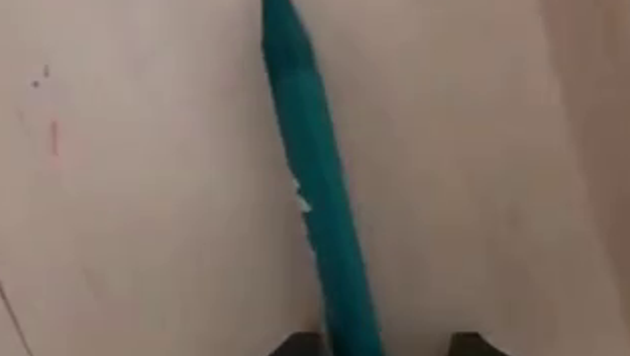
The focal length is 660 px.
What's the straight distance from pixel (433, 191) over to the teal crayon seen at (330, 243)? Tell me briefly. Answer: Measured in 3D, the distance from pixel (433, 191) to the teal crayon seen at (330, 243) is 18 millimetres.
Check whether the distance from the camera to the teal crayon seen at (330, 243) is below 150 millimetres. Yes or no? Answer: Yes
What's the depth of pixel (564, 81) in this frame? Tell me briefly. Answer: The z-distance from the camera to pixel (564, 81) is 103 millimetres.
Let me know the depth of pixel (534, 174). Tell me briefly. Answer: The estimated depth of pixel (534, 174) from the camera is 104 millimetres.
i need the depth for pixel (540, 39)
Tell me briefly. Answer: In camera coordinates, pixel (540, 39) has a depth of 102 millimetres.
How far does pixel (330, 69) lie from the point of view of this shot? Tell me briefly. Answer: Measured from the camera, pixel (330, 69) is 104 millimetres away.
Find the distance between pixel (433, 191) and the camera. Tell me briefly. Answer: Relative to the camera, pixel (433, 191) sits at a depth of 105 millimetres.
